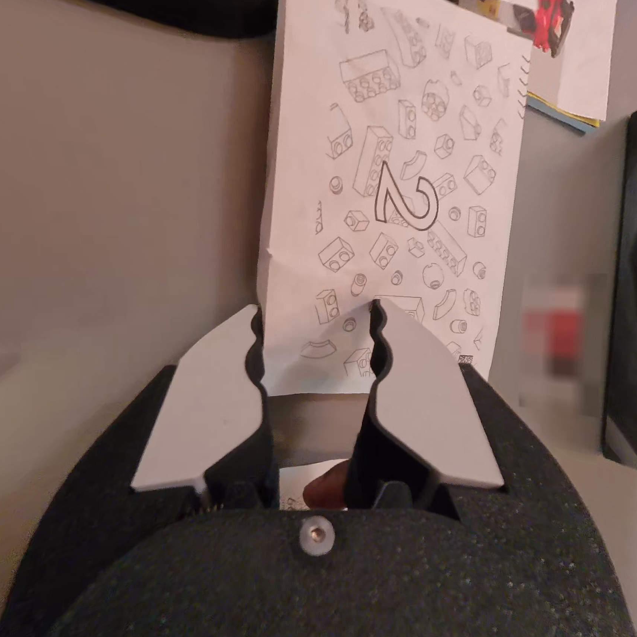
From where the picture was taken, pixel 70,364 is about 13 cm away.
From where the picture was taken, pixel 302,247 is about 13 cm away.
From where the picture was taken, pixel 128,209 is about 13 cm away.
From where the picture was taken, pixel 104,325 is about 13 cm away.
From where the picture was taken, pixel 430,547 is about 5 cm away.
